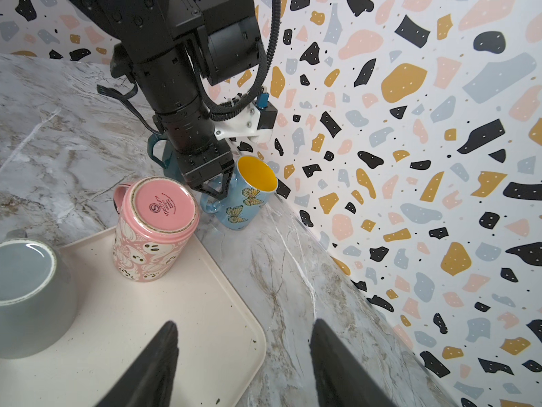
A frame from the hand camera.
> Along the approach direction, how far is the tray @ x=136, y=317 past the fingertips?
13.5 cm.
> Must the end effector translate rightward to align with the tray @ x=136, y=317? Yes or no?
No.
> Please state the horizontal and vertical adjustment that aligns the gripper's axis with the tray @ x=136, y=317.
Left: 13.4 cm, then down: 16.4 cm.
